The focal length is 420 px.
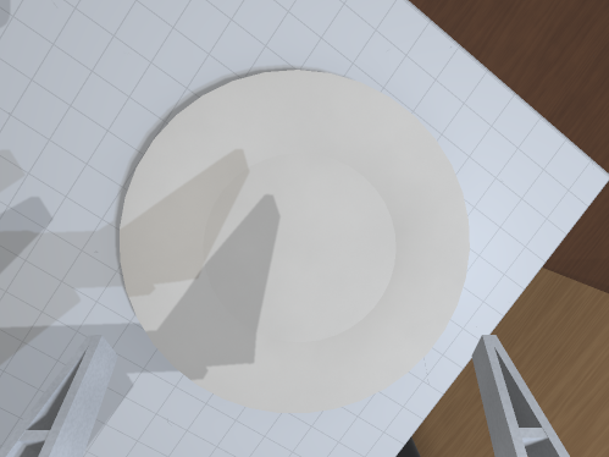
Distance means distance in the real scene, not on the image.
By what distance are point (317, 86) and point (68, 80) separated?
14.9 cm

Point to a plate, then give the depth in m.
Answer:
(294, 241), 0.284 m

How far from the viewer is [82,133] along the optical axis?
0.28m

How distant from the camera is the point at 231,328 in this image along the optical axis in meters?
0.29

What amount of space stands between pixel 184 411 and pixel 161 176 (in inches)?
6.48

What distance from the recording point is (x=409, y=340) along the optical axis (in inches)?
11.29

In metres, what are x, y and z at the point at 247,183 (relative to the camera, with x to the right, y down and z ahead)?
(-0.036, -0.028, 0.278)

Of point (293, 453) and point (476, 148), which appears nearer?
point (476, 148)

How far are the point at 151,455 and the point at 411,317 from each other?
0.691 feet

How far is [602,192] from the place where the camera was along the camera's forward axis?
90.5 cm

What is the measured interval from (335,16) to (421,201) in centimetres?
12.7

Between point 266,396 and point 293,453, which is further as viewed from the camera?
point 293,453

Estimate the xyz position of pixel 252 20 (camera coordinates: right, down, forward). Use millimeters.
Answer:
(-31, -126, 269)

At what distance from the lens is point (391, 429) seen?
31.0 centimetres

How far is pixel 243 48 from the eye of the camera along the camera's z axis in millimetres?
271

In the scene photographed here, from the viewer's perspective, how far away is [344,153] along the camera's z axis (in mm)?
275

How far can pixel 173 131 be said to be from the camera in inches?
10.33
